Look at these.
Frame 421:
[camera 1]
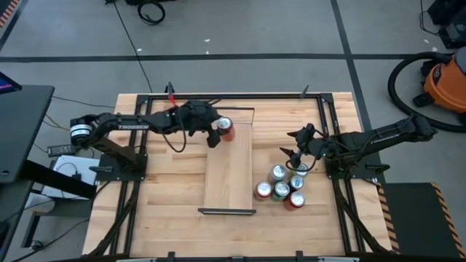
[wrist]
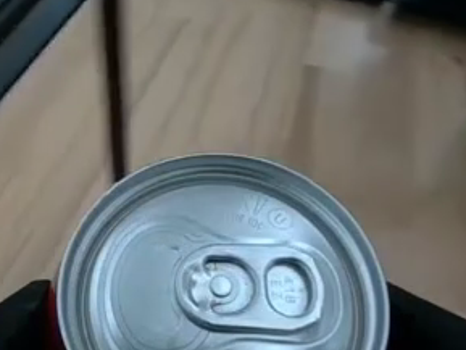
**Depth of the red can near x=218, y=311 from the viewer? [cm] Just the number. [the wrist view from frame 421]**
8.6

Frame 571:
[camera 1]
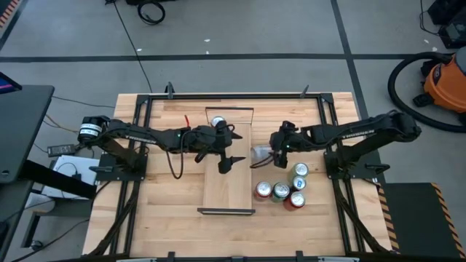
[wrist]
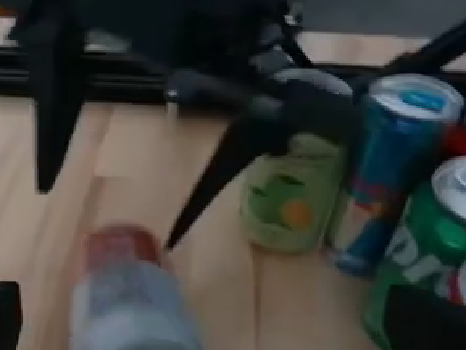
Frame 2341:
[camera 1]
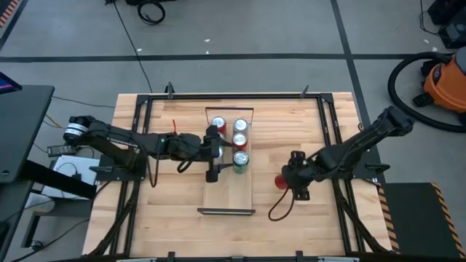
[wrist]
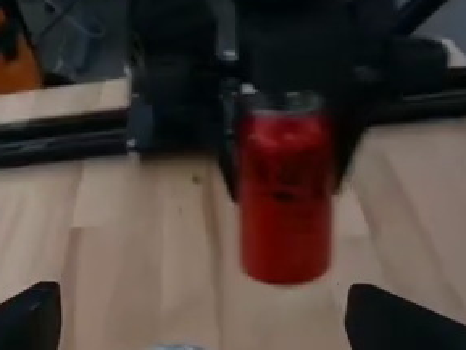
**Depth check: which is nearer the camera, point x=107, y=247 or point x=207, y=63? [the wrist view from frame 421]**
point x=107, y=247

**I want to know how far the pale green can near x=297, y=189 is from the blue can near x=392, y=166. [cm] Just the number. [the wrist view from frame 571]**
5.9

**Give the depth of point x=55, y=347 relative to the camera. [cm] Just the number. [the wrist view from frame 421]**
8.3

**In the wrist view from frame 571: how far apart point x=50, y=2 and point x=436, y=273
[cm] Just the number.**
23.1

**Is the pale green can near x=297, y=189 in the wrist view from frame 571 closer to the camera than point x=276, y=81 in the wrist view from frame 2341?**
nope

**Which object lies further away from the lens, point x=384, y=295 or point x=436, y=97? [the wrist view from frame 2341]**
point x=436, y=97

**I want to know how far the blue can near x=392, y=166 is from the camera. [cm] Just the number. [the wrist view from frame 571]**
32.4

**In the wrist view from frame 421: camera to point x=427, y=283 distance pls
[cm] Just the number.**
32.9

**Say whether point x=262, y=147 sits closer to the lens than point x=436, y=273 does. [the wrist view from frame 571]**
yep

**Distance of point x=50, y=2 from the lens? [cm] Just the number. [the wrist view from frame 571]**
23.3

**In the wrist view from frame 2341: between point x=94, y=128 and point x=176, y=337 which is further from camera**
point x=94, y=128

